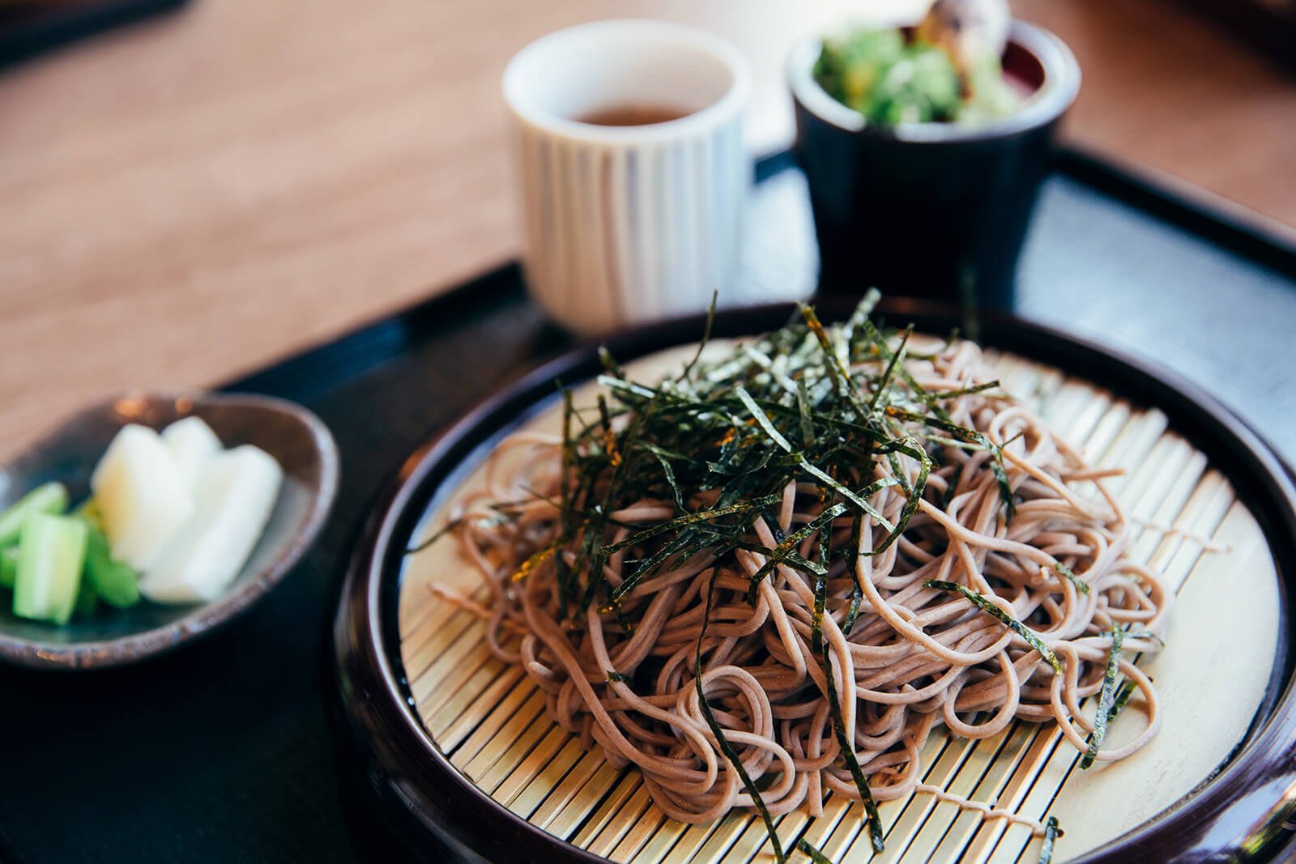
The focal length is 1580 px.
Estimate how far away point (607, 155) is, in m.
0.450
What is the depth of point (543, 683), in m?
0.376
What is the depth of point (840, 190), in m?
0.479
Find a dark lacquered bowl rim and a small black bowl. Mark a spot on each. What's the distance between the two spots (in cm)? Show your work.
Dark lacquered bowl rim: at (948, 134), depth ≈ 45.4 cm
Small black bowl: at (930, 181), depth ≈ 46.1 cm
Difference across the image ≈ 1.3 cm
Depth difference = 46.1 - 45.4 = 0.7 cm
Distance = sqrt(difference across the image^2 + depth difference^2) = sqrt(1.3^2 + 0.7^2) = 1.5 cm
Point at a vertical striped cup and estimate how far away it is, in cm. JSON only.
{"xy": [628, 176], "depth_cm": 45.4}
